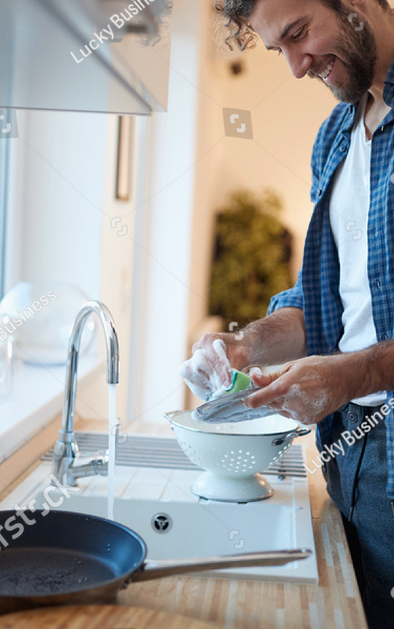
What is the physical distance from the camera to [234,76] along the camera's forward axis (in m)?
4.70

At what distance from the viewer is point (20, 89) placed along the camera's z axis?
3.66 feet

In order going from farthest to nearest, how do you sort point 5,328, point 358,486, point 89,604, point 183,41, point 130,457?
point 183,41 > point 5,328 > point 130,457 > point 358,486 > point 89,604

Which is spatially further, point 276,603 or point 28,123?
point 28,123

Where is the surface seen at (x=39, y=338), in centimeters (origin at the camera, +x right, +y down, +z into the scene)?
(-41, 6, 212)

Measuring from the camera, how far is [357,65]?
122 centimetres

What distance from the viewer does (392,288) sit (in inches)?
45.7

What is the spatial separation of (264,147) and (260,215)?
0.50 metres

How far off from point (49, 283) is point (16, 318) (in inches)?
4.9

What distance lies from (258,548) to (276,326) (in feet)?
1.29

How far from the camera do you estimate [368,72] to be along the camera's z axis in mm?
1228

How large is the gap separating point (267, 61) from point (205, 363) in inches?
149

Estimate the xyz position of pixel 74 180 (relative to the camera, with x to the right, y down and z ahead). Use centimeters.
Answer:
(-40, -43, 265)

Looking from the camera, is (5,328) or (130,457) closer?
(130,457)

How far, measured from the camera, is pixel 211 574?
37.0 inches

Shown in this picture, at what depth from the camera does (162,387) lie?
375cm

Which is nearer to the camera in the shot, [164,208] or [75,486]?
[75,486]

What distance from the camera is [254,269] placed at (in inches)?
178

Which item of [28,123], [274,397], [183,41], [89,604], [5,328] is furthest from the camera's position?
[183,41]

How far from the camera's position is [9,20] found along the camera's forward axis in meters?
0.73

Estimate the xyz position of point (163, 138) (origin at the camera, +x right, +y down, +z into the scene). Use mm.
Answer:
(-152, -800, 3724)

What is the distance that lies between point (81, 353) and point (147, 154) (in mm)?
1588

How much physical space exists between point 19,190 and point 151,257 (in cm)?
128
